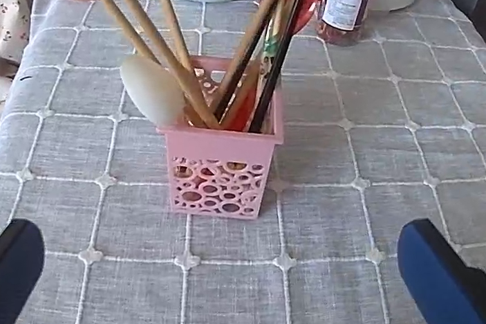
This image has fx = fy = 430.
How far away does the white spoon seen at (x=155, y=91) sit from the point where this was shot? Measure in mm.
228mm
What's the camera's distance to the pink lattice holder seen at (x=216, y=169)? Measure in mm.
281mm
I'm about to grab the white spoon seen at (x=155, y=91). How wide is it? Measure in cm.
2.6cm
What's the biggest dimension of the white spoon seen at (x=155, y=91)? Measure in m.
0.047m
